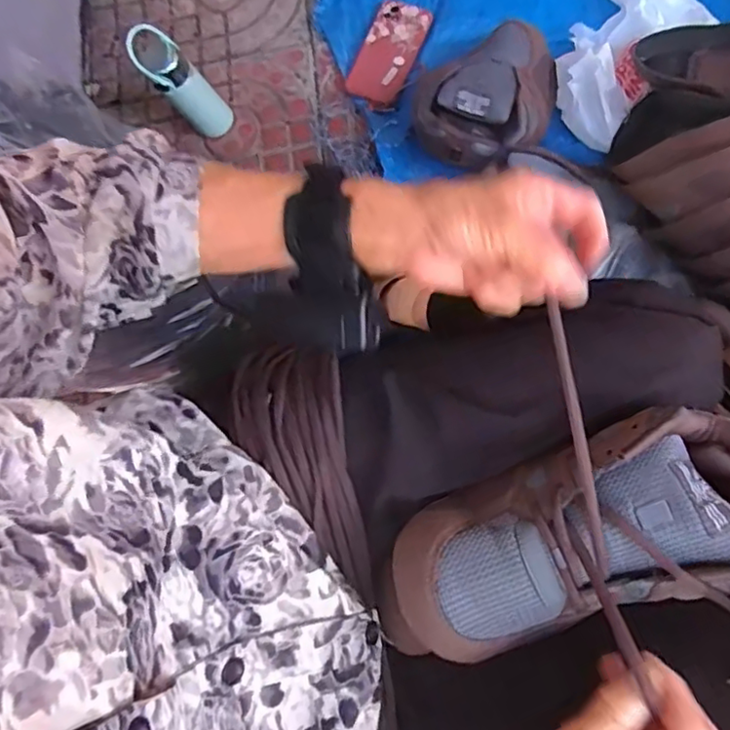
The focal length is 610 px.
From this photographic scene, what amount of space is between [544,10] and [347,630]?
87.5 centimetres

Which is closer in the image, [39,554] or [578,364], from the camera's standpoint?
[39,554]

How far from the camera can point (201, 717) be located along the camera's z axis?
1.016 ft

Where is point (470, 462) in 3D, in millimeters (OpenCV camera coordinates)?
(66, 58, 369)

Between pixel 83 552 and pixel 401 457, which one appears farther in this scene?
pixel 401 457

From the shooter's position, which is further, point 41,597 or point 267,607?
point 267,607

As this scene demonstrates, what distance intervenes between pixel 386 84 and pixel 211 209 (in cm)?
62.8

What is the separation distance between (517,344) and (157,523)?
0.225 metres

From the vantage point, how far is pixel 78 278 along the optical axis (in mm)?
326

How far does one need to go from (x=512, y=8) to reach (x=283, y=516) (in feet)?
2.695

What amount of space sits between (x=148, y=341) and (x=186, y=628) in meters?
0.338

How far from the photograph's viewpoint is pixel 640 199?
0.645 meters

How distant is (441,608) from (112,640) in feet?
0.501

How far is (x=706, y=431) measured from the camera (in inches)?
13.57

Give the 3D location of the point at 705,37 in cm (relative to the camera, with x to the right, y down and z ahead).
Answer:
(44.2, -42.7, 69.6)

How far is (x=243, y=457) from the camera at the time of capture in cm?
38.4

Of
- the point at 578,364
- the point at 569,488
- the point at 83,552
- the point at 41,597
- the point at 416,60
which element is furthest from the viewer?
the point at 416,60

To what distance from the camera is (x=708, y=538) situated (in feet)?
0.993

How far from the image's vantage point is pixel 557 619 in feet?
1.068

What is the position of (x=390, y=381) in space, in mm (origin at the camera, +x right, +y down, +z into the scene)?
(19, 9, 394)

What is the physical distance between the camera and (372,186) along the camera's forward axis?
12.23 inches

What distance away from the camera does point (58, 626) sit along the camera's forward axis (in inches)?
9.60

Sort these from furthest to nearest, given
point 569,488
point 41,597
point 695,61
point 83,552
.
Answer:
point 695,61
point 569,488
point 83,552
point 41,597
